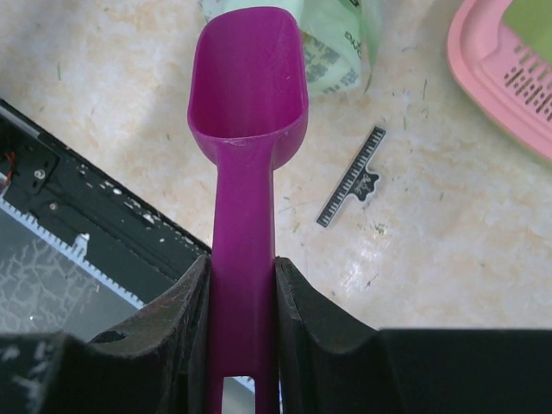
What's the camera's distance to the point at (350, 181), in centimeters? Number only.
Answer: 48.9
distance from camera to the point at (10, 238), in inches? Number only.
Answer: 21.1
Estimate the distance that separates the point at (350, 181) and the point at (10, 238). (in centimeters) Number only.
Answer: 50.4
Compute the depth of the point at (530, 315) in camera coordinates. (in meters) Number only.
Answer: 0.494
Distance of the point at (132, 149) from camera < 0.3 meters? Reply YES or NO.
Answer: NO
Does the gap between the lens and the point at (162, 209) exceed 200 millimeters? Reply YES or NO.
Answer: YES
